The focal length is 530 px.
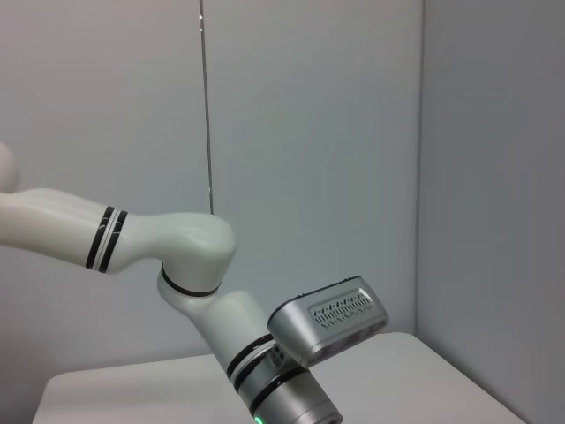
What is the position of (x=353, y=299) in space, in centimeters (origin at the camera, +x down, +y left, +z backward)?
(7.2, -5.4, -44.6)

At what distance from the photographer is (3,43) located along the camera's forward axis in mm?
721

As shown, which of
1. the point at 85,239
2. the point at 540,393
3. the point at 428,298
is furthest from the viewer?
the point at 428,298

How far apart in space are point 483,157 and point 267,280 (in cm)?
38.2

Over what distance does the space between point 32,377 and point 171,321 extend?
0.713ft

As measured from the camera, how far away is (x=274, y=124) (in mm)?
835

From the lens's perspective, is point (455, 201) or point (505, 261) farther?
point (455, 201)

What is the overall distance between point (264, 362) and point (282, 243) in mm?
403

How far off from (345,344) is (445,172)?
47.5 cm

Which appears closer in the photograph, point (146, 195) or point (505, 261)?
point (505, 261)

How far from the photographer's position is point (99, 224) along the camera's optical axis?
474 mm

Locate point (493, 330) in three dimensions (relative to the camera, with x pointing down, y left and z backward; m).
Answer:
(0.157, -0.274, -0.721)

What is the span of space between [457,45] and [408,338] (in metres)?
0.481

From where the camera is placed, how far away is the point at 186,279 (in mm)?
508

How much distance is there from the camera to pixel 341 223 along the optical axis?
89.2 cm

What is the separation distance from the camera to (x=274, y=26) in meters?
0.807

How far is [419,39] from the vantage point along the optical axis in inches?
34.18

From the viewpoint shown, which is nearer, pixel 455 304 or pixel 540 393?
pixel 540 393

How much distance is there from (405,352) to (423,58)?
476 mm

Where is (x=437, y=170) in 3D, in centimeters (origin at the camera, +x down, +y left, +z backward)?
(-6.8, -23.5, -84.6)

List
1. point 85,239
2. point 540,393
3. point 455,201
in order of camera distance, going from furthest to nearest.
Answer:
1. point 455,201
2. point 540,393
3. point 85,239

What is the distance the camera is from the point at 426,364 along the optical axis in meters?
0.825

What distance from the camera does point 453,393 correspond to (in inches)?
29.04
